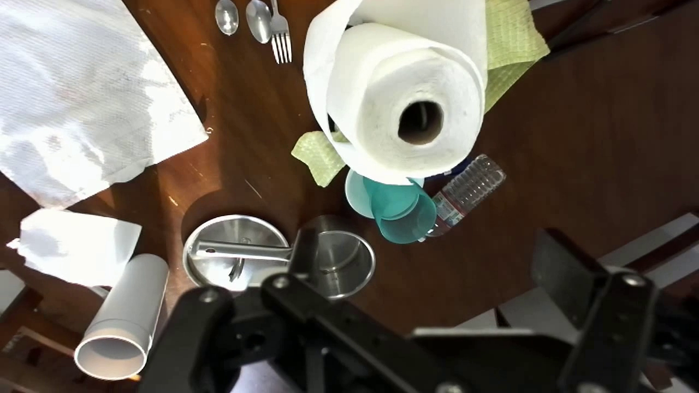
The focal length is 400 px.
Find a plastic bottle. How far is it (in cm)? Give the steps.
Location: (464, 194)
Endpoints: (447, 184), (471, 210)
Size in the image = √((471 − 447)² + (210 − 184)²) = 35 px
True size ≈ 6.2 cm
Distance = focal length × true size / size in the image = 400 × 6.2 / 35 = 70.9 cm
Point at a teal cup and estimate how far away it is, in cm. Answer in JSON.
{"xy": [403, 218], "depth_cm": 61.7}
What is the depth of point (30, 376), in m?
0.76
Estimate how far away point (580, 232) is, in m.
0.88
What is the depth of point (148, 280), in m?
0.66
